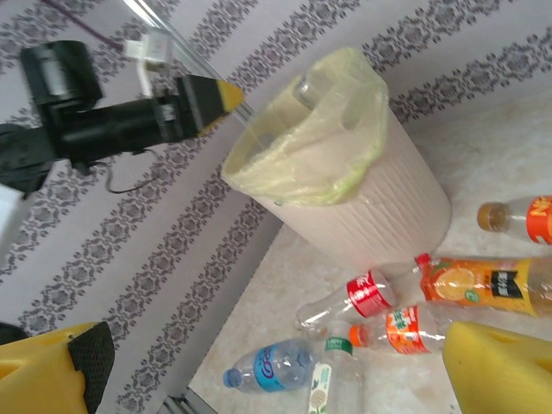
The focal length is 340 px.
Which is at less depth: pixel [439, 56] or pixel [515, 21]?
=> Of pixel [515, 21] and pixel [439, 56], the one nearer the lens is pixel [515, 21].
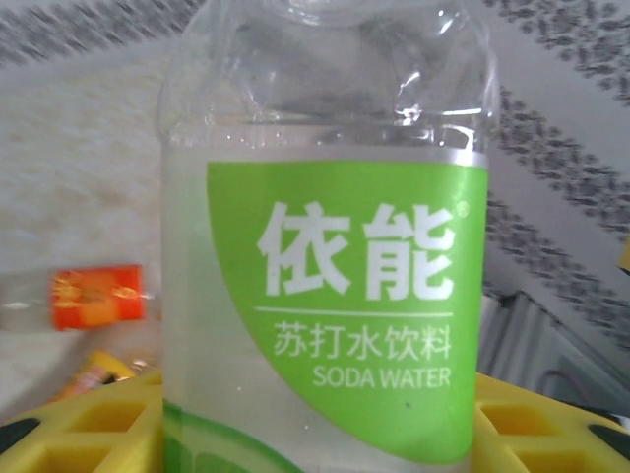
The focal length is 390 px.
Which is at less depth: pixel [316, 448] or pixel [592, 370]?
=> Of pixel [592, 370] and pixel [316, 448], the one nearer the lens is pixel [316, 448].
